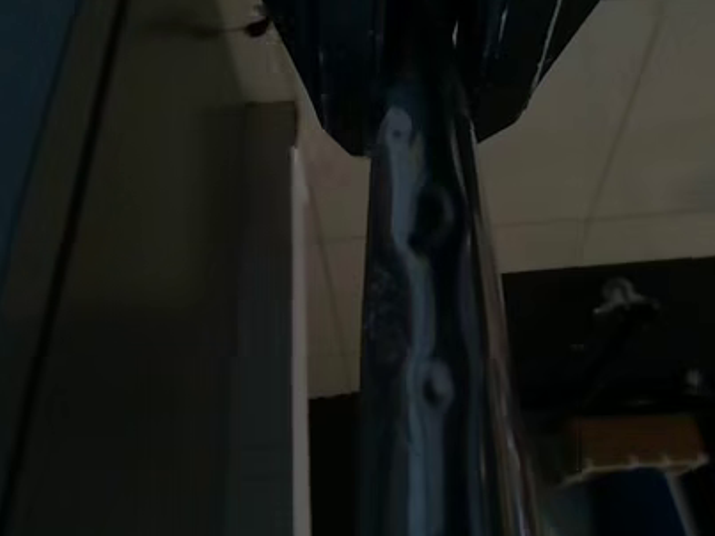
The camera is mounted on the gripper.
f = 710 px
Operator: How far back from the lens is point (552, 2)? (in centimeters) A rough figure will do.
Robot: That's 7 centimeters.
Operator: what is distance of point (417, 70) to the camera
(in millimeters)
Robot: 76 millimeters, roughly.
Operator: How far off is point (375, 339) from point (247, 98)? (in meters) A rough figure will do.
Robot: approx 0.94 meters
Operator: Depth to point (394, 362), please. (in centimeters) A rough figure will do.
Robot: The camera is 7 centimeters from point (394, 362).
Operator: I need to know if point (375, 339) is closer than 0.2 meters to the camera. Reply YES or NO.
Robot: YES
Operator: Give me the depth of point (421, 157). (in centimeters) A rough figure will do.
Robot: That's 7 centimeters.
